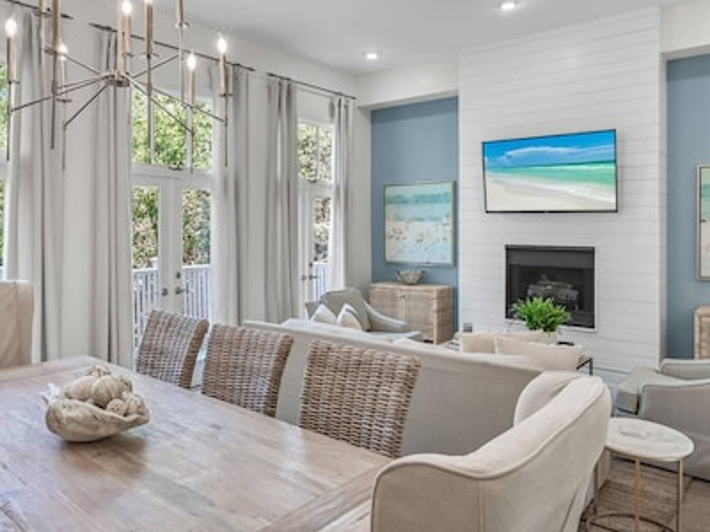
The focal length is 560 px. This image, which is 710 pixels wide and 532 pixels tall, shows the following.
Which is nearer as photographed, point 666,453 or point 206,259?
point 666,453

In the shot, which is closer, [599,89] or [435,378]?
[435,378]

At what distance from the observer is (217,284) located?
5.01 m

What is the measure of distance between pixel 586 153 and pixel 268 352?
12.4 feet

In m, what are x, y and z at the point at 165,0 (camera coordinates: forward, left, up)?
(4.31, 1.50, 2.11)

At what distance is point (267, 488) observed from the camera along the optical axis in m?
1.52

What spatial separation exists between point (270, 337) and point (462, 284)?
3.85 metres

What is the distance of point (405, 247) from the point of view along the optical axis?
661 cm

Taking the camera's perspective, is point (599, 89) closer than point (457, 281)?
Yes

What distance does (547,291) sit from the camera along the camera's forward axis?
17.6 feet

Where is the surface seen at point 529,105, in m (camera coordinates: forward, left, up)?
(5.28, -1.66, 1.54)

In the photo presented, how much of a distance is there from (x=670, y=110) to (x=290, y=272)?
372 centimetres

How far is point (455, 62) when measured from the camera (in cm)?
587

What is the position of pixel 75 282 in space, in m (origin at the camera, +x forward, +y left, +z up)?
(4.02, 2.00, -0.11)

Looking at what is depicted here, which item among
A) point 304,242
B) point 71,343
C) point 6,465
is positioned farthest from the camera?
point 304,242

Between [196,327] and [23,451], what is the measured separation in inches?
36.7

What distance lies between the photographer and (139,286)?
454 centimetres

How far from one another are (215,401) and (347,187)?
4407 millimetres

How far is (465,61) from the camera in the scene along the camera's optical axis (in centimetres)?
563

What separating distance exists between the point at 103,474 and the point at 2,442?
47cm

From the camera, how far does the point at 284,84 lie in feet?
17.9

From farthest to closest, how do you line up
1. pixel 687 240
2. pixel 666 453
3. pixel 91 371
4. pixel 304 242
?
pixel 304 242
pixel 687 240
pixel 666 453
pixel 91 371

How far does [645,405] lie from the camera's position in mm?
3374
